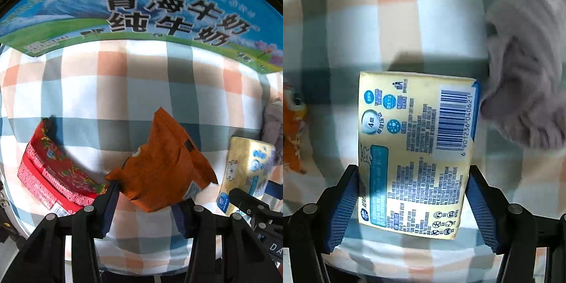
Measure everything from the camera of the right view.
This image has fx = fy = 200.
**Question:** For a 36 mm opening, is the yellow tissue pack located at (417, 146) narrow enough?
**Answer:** No.

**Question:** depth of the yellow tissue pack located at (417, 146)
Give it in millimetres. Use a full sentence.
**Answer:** From where the picture was taken, the yellow tissue pack located at (417, 146) is about 97 mm away.

